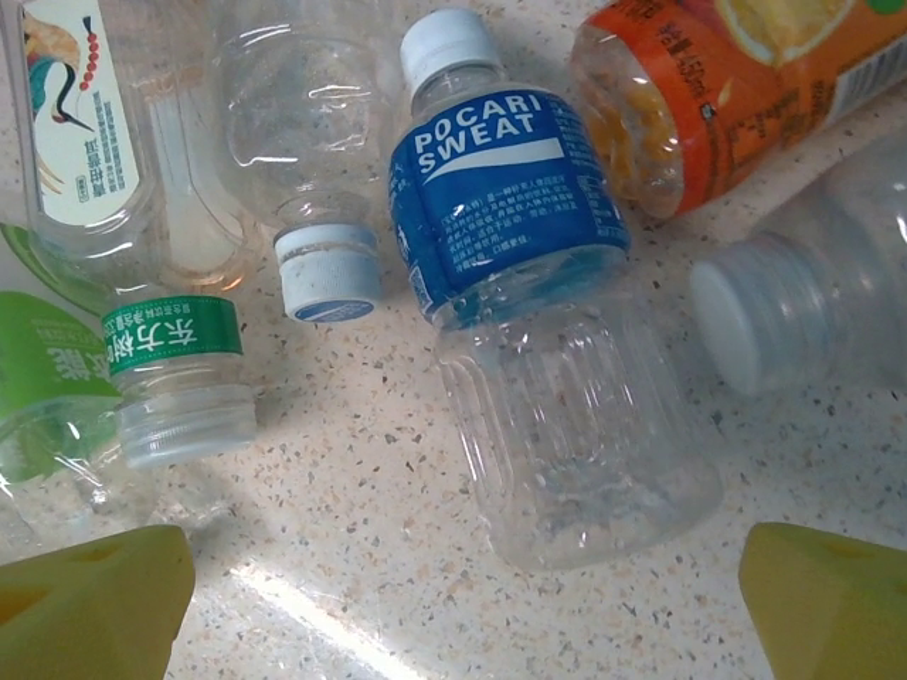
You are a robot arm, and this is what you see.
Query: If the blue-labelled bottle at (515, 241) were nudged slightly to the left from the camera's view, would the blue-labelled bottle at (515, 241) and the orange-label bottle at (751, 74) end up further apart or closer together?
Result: further apart
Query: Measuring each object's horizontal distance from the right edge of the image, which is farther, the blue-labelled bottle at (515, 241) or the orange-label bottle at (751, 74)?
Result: the blue-labelled bottle
